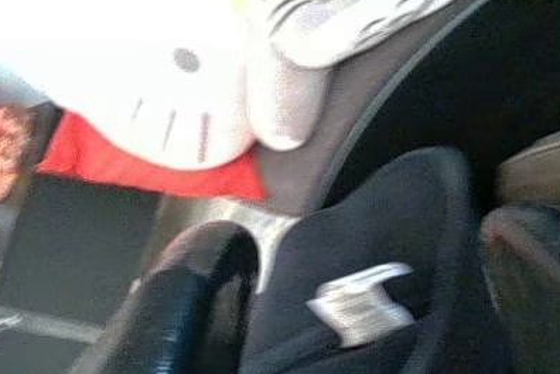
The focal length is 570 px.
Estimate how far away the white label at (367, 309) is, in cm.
22.3
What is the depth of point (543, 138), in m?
0.292
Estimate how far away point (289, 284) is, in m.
0.245
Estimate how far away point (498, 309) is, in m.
0.104
